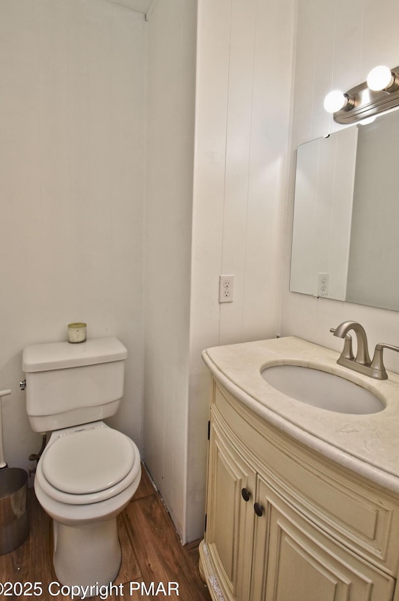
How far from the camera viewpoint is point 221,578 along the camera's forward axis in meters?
1.10

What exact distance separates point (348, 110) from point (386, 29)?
0.23 metres

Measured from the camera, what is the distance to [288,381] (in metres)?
1.16

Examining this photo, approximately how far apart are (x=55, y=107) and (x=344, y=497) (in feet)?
6.13

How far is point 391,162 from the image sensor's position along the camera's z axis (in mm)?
1049

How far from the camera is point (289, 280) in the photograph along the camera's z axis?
1479mm

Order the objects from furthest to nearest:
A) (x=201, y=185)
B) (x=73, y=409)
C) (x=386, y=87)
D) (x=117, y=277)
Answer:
(x=117, y=277) → (x=73, y=409) → (x=201, y=185) → (x=386, y=87)

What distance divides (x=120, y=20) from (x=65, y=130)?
0.63m

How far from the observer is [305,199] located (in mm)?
1380

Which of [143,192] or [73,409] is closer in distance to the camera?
[73,409]

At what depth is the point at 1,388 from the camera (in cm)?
160

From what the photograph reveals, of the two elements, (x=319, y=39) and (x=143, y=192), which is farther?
(x=143, y=192)

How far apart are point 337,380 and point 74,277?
1323 mm

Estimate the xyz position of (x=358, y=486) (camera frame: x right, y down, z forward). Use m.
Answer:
(0.29, 0.34, 0.61)

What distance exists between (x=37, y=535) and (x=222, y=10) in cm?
229

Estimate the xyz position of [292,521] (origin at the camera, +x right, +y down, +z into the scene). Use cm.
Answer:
(21, 50, 75)

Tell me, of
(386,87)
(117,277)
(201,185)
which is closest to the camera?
(386,87)

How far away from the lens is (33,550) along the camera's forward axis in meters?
1.40

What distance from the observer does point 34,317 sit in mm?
1637

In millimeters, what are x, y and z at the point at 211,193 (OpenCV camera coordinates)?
(47, -416, 1279)

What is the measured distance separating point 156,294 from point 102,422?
68cm

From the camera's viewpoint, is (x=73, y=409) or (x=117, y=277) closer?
(x=73, y=409)

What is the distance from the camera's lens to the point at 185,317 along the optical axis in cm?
135
